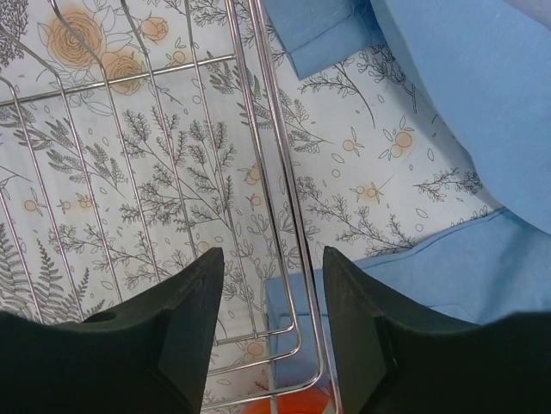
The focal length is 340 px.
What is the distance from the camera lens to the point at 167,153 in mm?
253

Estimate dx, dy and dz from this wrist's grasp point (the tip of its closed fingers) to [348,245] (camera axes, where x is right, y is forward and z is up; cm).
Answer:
(5.8, 11.6, -0.8)

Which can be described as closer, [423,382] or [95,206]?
[423,382]

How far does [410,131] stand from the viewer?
0.255 meters

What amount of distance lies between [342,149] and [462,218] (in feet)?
0.362

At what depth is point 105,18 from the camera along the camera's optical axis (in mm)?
239

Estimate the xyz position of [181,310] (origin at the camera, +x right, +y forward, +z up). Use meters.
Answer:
(-0.023, 0.084, -0.025)

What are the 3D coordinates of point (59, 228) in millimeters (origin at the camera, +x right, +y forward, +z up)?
(-167, 259, -14)

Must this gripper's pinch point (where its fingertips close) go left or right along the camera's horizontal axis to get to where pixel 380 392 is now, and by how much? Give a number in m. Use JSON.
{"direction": "right", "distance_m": 0.023}

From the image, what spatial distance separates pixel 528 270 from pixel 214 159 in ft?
0.812

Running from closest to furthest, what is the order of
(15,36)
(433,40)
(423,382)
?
(423,382)
(433,40)
(15,36)

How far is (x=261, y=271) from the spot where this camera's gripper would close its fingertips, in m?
0.121

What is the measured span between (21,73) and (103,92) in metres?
0.060

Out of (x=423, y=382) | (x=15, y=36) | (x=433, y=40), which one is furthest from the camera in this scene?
(x=15, y=36)

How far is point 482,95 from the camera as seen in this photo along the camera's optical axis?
24.5 centimetres

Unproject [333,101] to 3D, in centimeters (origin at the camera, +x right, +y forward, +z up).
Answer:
(4.3, 25.1, 8.1)

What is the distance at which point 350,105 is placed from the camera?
25.1 centimetres

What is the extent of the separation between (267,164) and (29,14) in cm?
19.9

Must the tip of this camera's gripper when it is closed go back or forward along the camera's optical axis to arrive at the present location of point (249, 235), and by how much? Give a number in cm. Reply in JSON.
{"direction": "forward", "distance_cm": 11.3}

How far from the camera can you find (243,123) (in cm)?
25.1

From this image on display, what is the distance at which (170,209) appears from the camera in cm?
25.8

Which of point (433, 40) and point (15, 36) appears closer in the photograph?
point (433, 40)

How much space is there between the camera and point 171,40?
242 millimetres

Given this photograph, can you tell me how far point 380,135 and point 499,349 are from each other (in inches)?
9.29

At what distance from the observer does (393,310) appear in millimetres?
80

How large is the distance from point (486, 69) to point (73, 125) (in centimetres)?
30.5
